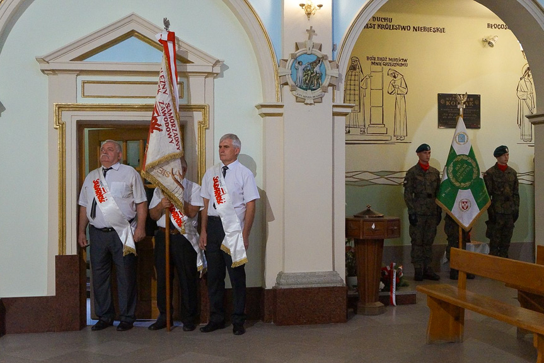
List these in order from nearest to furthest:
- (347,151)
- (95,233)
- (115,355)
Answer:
(115,355) → (95,233) → (347,151)

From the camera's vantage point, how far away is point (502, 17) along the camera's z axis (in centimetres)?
659

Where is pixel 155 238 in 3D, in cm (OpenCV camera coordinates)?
(-107, 53, 559)

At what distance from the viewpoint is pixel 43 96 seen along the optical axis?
17.8ft

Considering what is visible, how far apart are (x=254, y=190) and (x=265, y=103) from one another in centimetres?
86

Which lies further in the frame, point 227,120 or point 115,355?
point 227,120

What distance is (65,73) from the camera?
17.8 feet

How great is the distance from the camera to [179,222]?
17.7 ft

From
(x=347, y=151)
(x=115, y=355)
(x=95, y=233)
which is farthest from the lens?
(x=347, y=151)

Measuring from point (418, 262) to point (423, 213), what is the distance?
0.64 m

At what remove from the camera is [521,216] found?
365 inches

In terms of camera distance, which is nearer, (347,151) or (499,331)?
(499,331)

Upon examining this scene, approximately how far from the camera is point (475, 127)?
9055 mm

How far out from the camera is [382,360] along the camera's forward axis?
14.6ft

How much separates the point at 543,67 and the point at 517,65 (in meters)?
2.86

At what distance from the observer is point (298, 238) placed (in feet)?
18.5

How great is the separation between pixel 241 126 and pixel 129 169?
111 centimetres

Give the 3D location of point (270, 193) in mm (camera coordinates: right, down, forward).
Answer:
(-18, 112, 5676)

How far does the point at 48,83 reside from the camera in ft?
17.9

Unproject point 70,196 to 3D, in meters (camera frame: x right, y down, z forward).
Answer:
(-1.81, 0.13, 5.46)

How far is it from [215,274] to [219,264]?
95 millimetres

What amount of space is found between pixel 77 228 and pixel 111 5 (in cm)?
206

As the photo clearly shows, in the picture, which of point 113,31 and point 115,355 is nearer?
point 115,355
